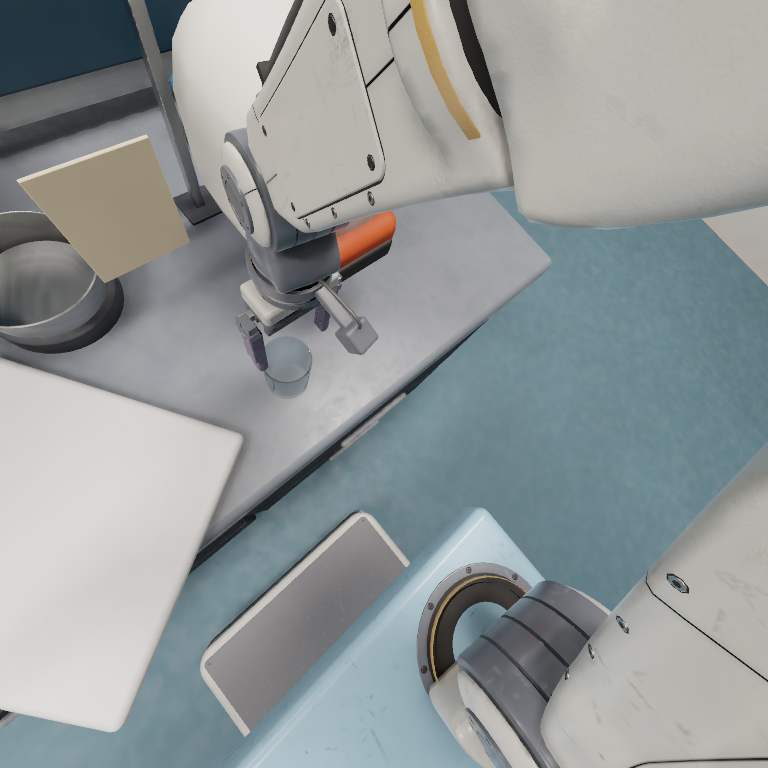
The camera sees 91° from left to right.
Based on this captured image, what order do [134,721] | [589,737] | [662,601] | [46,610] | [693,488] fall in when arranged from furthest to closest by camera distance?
1. [693,488]
2. [134,721]
3. [46,610]
4. [589,737]
5. [662,601]

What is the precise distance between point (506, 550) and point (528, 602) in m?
0.108

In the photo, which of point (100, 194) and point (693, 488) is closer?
point (100, 194)

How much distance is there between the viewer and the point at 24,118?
561 millimetres

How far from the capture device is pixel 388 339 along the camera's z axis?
2.078ft

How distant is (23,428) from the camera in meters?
0.457

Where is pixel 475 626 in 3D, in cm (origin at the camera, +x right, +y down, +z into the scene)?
(8.3, 21.9, 33.7)

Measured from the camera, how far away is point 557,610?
240mm

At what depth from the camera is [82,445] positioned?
18.35 inches

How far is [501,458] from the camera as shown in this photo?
4.878 ft

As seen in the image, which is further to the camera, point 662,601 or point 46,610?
point 46,610

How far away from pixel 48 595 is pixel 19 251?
439 mm

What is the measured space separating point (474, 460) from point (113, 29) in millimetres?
1429

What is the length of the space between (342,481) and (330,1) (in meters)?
1.316

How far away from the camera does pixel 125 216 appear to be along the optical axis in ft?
1.281

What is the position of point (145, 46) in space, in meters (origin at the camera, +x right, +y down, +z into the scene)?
(-0.255, -0.361, 0.401)

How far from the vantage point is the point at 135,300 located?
558mm

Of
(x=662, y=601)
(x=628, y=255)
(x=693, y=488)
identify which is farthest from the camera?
(x=628, y=255)

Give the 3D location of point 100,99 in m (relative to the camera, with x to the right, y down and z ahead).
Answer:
(-0.460, -0.462, 0.607)

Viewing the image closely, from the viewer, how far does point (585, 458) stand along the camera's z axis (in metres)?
1.573

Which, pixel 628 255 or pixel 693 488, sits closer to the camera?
pixel 693 488

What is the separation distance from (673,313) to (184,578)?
2.378 meters

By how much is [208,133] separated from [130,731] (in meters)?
1.439
